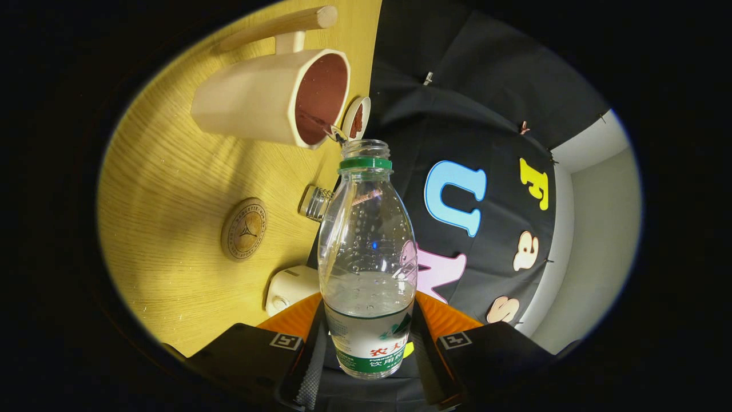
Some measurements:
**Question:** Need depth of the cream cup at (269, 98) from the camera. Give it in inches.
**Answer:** 2.3 in

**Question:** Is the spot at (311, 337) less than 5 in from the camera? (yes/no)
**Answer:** Yes

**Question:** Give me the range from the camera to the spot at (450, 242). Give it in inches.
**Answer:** 27.4 in

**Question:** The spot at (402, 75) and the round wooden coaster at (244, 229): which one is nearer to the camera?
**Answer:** The round wooden coaster at (244, 229)

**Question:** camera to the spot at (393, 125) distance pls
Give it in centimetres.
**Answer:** 77.5 cm

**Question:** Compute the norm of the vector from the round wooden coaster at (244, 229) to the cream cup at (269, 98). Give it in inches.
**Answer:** 8.1 in

